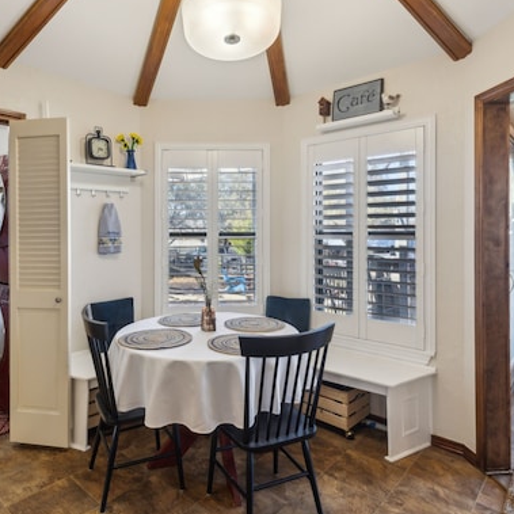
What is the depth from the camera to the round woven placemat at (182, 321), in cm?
264.3
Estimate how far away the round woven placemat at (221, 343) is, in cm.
213.3
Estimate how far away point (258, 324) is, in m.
2.528
